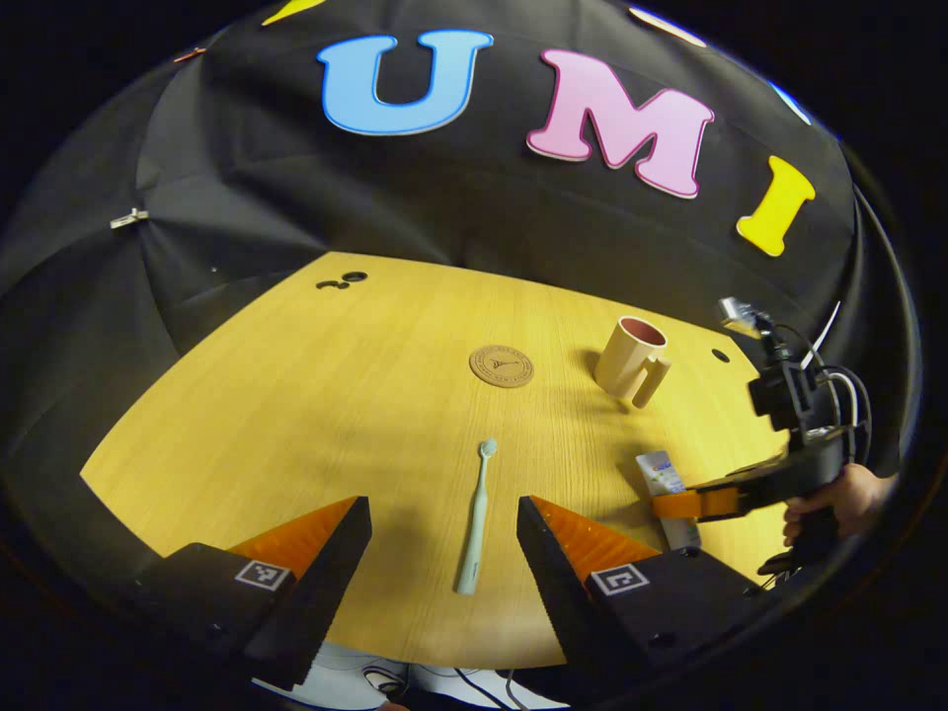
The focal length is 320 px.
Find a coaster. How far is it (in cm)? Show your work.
Position in the image: (502, 365)
Edge pixels: (468, 359), (533, 372)
Span in pixels = √((533 - 468)² + (372 - 359)²) = 66 px
True span ≈ 9.3 cm
Depth = focal length · true span / span in pixels = 320 · 9.3 / 66 = 45.1 cm
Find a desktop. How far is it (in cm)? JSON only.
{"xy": [292, 395], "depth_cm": 33.9}
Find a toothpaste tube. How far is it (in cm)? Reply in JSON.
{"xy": [667, 479], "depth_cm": 24.1}
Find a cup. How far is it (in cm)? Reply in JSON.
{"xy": [633, 360], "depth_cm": 37.1}
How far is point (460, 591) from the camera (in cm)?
18.5
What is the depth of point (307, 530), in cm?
10.1
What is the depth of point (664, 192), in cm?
42.6
